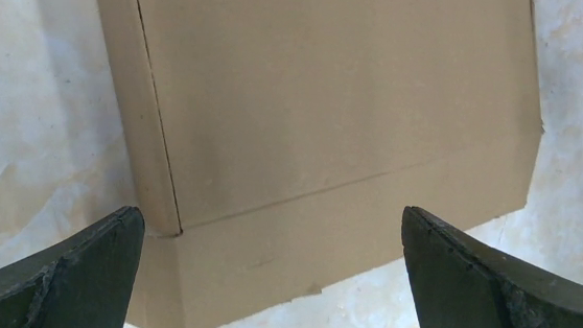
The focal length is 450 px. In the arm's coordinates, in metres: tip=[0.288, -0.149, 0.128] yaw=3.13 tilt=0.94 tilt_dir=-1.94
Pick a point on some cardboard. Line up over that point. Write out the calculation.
Cardboard: at (320, 32)
Spot straight below the gripper: (216, 203)
Gap right in the picture: about 0.051 m
Gap up in the picture: about 0.081 m
Picture right, in the arm's axes = (cos(yaw), sin(yaw)) = (cos(3.13), sin(3.13)) = (-1.000, 0.012)
Picture up, in the arm's axes = (-sin(yaw), cos(yaw)) = (-0.012, -1.000)
Move = gap right * picture right + gap up * picture up = 0.051 * (-1.000, 0.012) + 0.081 * (-0.012, -1.000) = (-0.052, -0.080) m
Goal = tip + move = (0.288, -0.149) + (-0.052, -0.080) = (0.236, -0.229) m
Length of the move = sqrt((-0.052)^2 + (-0.080)^2) = 0.095 m
Lined up before the move (within 0.02 m)? 0.095 >= 0.02, so no
